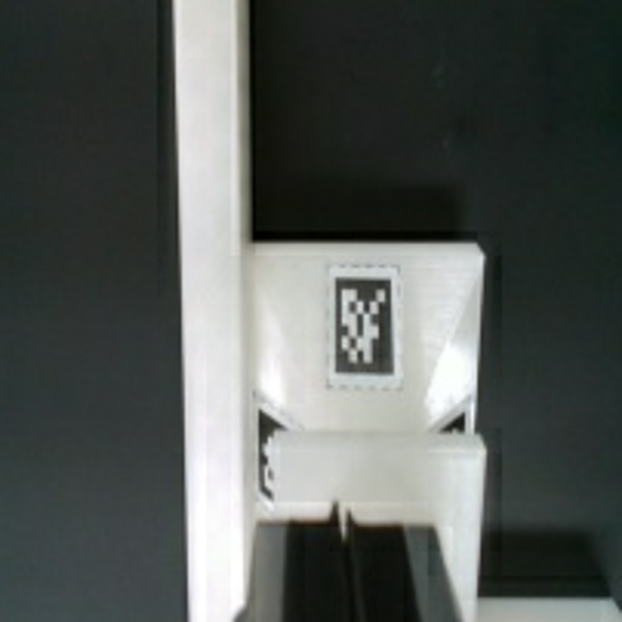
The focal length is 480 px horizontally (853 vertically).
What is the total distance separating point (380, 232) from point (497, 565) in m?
0.093

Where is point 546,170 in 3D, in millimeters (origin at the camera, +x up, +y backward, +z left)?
(30, -186, -90)

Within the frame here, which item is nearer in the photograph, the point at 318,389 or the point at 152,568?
the point at 318,389

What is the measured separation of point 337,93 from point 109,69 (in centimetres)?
8.6

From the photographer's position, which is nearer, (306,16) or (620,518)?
(306,16)

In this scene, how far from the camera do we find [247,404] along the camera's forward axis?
0.580 feet

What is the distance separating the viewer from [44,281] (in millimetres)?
193

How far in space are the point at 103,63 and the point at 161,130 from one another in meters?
0.025

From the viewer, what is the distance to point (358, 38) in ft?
0.594

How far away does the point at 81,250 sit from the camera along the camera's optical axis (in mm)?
192

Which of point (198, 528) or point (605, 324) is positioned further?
point (605, 324)

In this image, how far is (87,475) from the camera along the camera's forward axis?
20.2cm

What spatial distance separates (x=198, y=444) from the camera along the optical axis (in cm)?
16.7

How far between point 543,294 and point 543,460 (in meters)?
0.039

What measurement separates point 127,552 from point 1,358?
67mm

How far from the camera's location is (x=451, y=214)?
0.188m

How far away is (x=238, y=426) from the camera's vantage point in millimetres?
167

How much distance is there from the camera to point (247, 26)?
17.7cm

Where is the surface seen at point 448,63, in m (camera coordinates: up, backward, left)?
(0.052, -0.182, -0.051)

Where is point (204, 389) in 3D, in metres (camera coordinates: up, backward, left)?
(-0.015, -0.165, 0.036)

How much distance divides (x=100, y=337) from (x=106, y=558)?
5.4 cm
